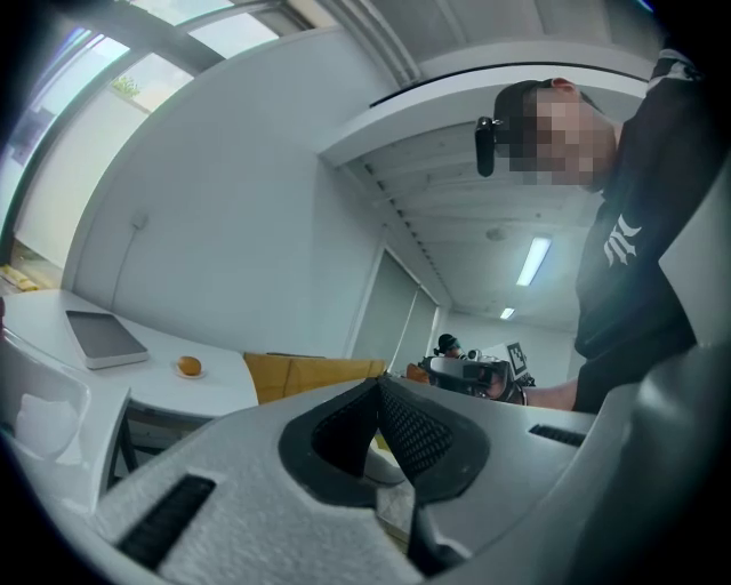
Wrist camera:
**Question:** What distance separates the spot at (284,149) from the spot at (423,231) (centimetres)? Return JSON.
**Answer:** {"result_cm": 191.6}

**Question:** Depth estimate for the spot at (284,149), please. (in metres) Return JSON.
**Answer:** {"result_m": 0.997}

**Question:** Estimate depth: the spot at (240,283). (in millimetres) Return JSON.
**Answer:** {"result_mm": 965}

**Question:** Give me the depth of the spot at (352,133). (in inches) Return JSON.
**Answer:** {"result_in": 38.3}

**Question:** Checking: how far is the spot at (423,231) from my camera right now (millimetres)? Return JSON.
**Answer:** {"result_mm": 2292}

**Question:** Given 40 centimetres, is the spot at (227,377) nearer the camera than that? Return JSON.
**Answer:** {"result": false}

